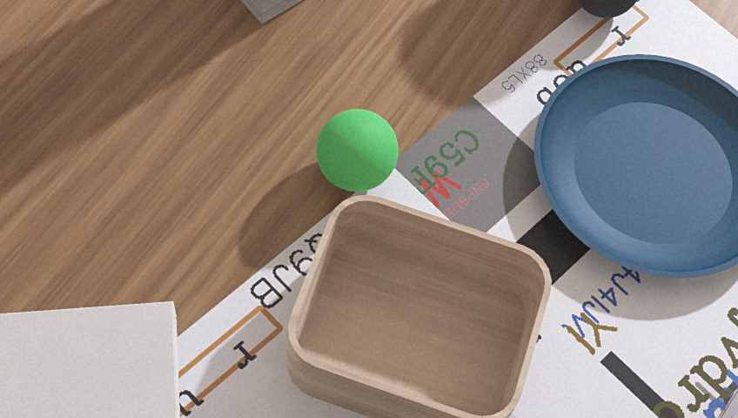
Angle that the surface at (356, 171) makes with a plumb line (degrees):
30 degrees
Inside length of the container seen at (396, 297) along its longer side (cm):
10.8 centimeters
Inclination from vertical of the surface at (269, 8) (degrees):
0 degrees
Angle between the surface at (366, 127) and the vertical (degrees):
80 degrees
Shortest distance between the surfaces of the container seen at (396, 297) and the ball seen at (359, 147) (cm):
1.8 centimeters
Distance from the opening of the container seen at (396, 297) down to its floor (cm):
4.4 centimeters
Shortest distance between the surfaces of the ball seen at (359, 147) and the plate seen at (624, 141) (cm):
7.6 centimeters
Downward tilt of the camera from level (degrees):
63 degrees
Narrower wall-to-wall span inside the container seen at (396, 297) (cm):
8.8 centimeters
